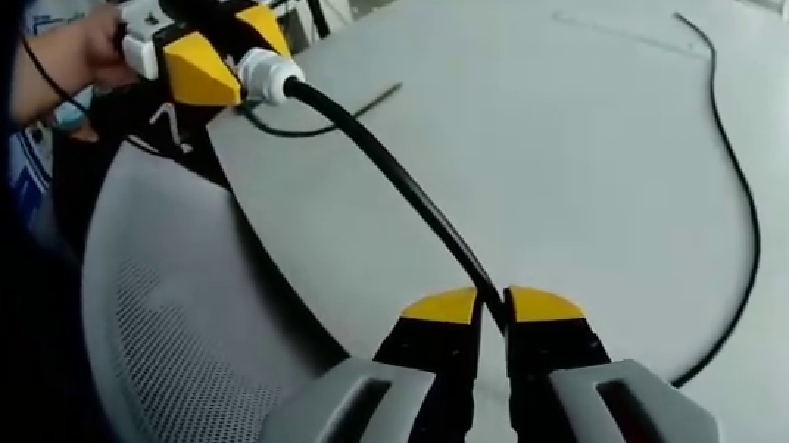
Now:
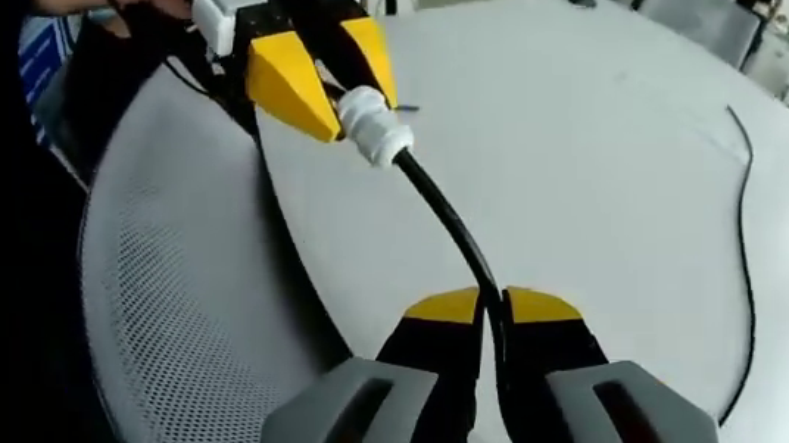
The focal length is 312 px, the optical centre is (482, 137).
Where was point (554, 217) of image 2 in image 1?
[520, 161]
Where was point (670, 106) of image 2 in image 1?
[614, 29]
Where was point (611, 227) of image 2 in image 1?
[583, 153]
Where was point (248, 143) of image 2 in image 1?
[219, 193]
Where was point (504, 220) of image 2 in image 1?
[470, 180]
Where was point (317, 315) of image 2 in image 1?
[317, 331]
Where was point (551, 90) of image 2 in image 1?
[489, 50]
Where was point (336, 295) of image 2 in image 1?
[328, 304]
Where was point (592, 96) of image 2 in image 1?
[532, 43]
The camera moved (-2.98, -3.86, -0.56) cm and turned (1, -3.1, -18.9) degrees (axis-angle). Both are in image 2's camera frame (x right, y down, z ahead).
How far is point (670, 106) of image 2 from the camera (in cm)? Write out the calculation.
In image 1: (614, 29)
Lens distortion: too large to triangulate
Depth by eye ≈ 50.1 cm
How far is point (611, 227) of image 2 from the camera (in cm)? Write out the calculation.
In image 1: (583, 153)
Lens distortion: too large to triangulate
Depth by eye ≈ 29.6 cm
